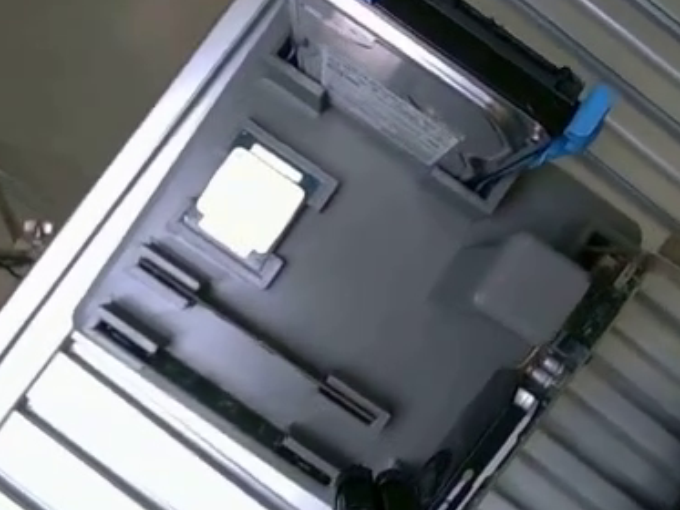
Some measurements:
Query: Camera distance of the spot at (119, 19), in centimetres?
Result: It's 123.3 cm away.
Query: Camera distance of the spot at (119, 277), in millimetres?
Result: 355 mm.
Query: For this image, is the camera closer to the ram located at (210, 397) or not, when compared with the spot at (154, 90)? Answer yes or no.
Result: yes
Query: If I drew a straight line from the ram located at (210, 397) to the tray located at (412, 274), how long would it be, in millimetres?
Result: ~117 mm
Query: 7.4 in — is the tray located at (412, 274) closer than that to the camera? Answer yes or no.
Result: no
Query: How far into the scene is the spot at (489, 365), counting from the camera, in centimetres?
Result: Somewhere near 35.9 cm.
